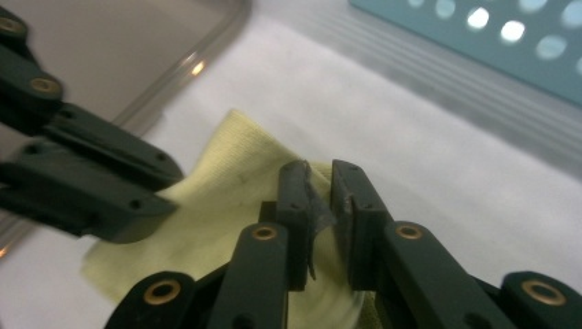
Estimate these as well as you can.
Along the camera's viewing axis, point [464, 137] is 0.129 meters out.
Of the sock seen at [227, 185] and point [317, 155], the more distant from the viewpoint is point [317, 155].
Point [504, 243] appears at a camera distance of 0.108 meters.
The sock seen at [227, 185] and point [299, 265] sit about 0.030 meters from each other.
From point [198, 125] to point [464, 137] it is 0.126 meters.
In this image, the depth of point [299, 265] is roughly 0.073 meters.
